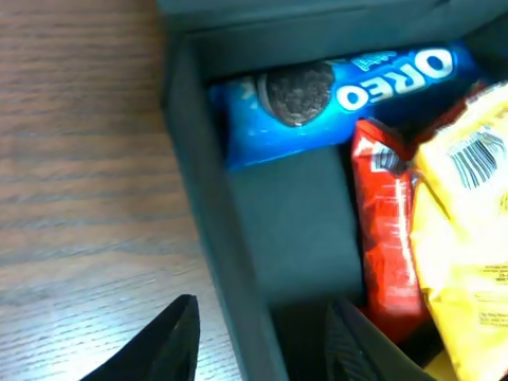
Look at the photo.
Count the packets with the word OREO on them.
There is one packet with the word OREO on it.

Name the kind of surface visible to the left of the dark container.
brown wood-grain surface

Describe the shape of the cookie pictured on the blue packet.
round

What is the fingertip distance to the spot located at (383, 233)?
101 mm

